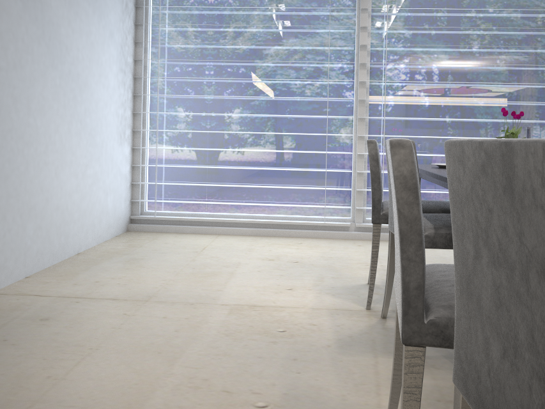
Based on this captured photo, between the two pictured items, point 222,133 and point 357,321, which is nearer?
point 357,321

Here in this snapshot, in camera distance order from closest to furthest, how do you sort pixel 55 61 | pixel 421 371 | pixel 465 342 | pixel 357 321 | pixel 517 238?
pixel 517 238, pixel 465 342, pixel 421 371, pixel 357 321, pixel 55 61

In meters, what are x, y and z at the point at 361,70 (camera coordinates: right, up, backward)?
(0.69, 1.03, -4.28)

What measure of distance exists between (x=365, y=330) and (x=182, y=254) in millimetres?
1665

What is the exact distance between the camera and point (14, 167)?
283cm

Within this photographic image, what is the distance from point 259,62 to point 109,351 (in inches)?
115

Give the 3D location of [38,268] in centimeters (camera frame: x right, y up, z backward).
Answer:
(-127, -34, -316)

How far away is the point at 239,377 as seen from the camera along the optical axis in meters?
1.85

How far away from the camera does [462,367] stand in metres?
0.85

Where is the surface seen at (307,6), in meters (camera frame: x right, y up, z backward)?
(0.27, 1.57, -4.33)

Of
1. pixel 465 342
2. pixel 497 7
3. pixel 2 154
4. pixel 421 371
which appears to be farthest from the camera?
pixel 497 7

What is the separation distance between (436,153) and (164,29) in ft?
7.83

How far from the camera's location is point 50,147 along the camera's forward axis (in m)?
3.19

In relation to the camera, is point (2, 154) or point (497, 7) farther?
point (497, 7)

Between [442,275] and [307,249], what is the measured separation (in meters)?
2.65

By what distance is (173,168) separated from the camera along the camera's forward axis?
459 centimetres

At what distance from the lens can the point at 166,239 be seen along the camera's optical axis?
4188mm

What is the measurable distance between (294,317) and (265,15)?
277 centimetres

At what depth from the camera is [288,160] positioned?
4.49 meters

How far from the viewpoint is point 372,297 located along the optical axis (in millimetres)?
2574

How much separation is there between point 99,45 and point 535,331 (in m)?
3.67

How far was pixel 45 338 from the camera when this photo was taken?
2.16 meters

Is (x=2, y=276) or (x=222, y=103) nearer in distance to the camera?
(x=2, y=276)
